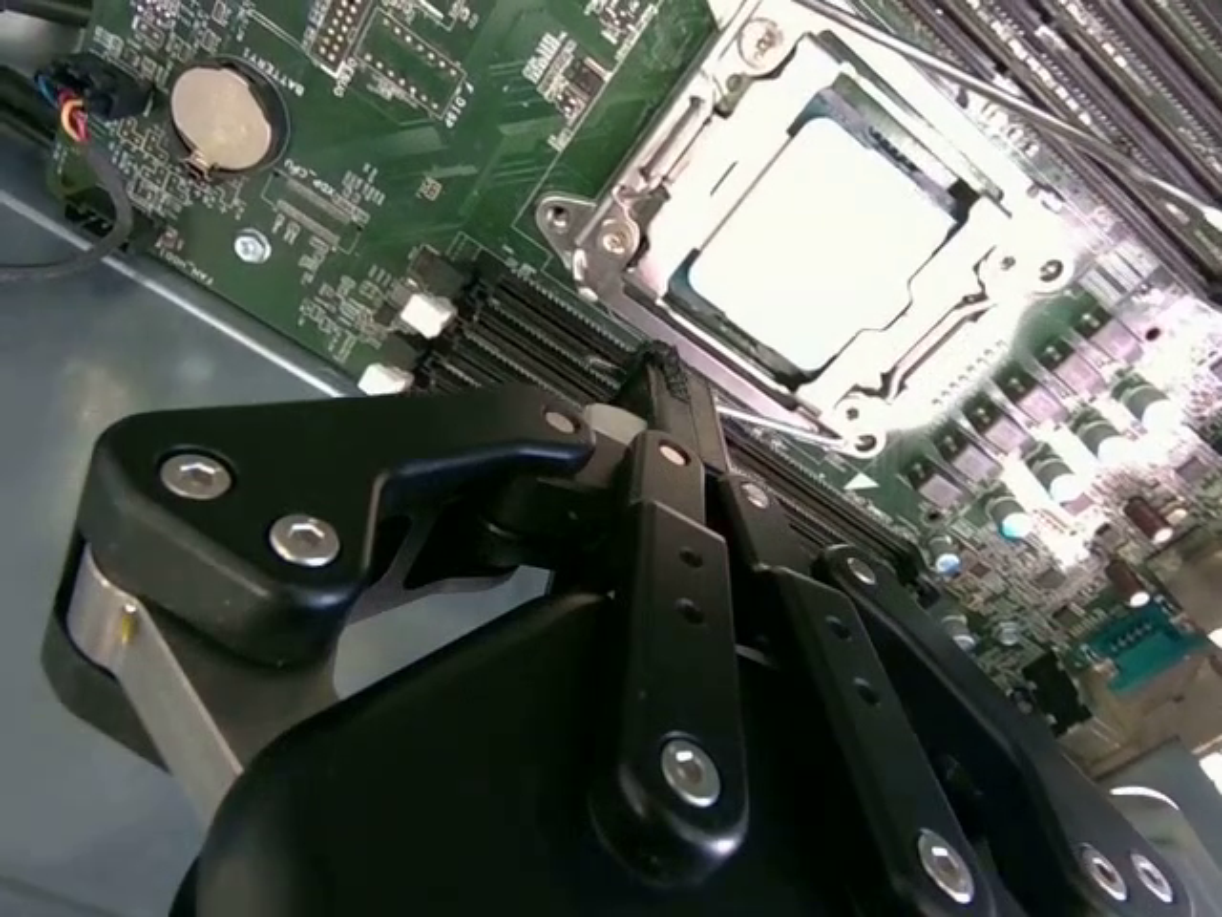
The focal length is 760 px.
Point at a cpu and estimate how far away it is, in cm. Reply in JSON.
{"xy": [821, 251], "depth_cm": 15.9}
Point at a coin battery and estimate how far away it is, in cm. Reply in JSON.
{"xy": [216, 115], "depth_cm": 15.1}
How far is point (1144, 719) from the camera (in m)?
0.21
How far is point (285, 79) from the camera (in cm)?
15.3
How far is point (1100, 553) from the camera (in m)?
0.21
